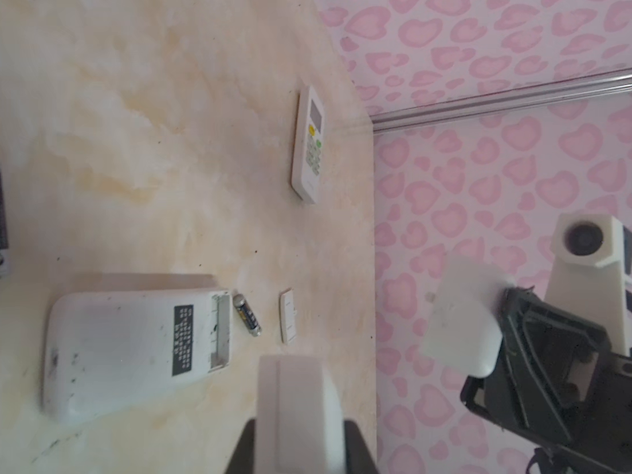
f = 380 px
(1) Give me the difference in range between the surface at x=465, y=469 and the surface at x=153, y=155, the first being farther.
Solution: 51.9cm
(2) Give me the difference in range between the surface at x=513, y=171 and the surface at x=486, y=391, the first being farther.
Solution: 58.7cm
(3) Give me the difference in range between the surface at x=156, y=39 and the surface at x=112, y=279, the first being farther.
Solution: 3.8cm
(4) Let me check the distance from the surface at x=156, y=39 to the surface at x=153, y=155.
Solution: 7.3cm
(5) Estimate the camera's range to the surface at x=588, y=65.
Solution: 74.1cm
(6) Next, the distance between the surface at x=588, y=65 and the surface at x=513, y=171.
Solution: 21.9cm
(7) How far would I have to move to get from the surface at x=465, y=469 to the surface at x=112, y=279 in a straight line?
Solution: 78.0cm
